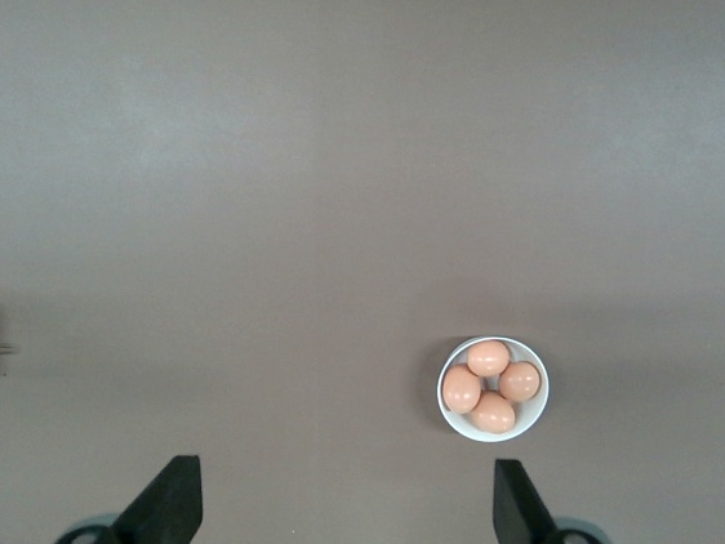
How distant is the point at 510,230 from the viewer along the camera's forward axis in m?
0.540

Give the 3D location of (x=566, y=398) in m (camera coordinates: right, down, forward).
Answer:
(0.238, 0.148, 0.564)

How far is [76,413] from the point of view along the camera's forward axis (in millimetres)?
597

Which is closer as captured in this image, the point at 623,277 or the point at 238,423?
the point at 623,277

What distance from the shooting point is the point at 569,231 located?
0.537 m

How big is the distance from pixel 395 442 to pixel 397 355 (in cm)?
10.8

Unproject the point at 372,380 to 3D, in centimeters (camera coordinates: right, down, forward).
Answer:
(1.2, 12.6, 57.3)

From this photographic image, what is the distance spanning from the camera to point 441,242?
546 millimetres

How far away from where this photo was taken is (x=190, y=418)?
59.0 cm

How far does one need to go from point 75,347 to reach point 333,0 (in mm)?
478

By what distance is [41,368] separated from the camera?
0.591 meters

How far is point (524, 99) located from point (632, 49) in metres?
0.121

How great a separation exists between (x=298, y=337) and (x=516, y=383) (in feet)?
0.804

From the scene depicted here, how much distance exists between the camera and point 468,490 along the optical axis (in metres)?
0.586

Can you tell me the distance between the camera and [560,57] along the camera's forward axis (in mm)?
512

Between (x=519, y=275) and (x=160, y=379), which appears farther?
(x=160, y=379)

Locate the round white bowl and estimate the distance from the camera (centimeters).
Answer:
[517,428], 53.0 centimeters
